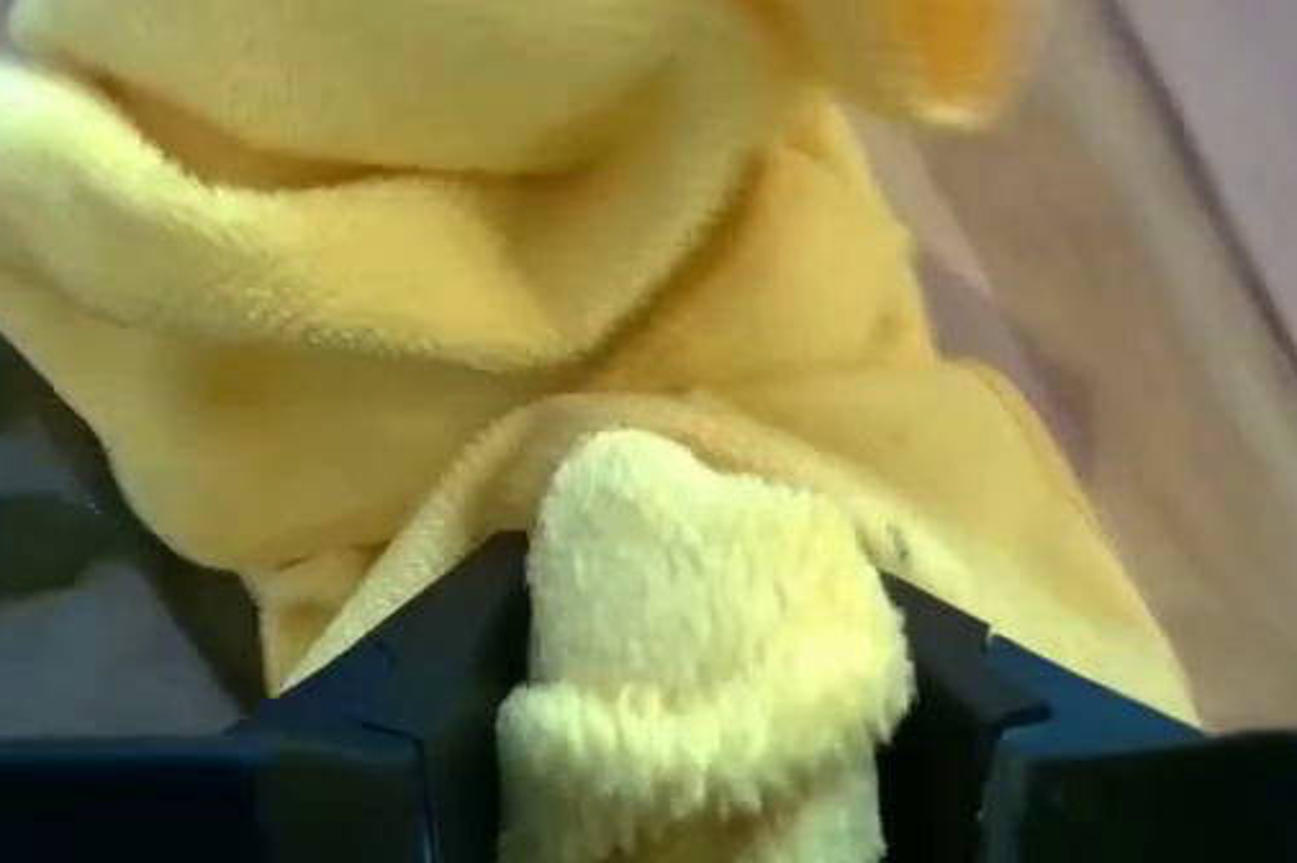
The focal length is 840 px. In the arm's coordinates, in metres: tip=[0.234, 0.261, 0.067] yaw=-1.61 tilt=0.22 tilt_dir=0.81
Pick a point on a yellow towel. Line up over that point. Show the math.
Yellow towel: pixel (684, 640)
Where the gripper would land: (659, 565)
Error right in the picture ≈ 0.006 m
Error up in the picture ≈ 0.007 m (as if seen from straight overhead; perspective puts the point's pixel below the landing spot)
Picture right, in the arm's axes = (cos(yaw), sin(yaw)) = (cos(-1.61), sin(-1.61)) = (-0.039, -0.999)
Picture up, in the arm's axes = (-sin(yaw), cos(yaw)) = (0.999, -0.039)
Move = error right × picture right + error up × picture up = 0.006 × (-0.039, -0.999) + 0.007 × (0.999, -0.039) = (0.007, -0.006) m
Goal = tip + move = (0.234, 0.261) + (0.007, -0.006) = (0.241, 0.255) m
Length of the move = √(0.007² + (-0.006)²) = 0.009 m
Lined up before moving (within 0.02 m)? 0.009 < 0.02, so yes
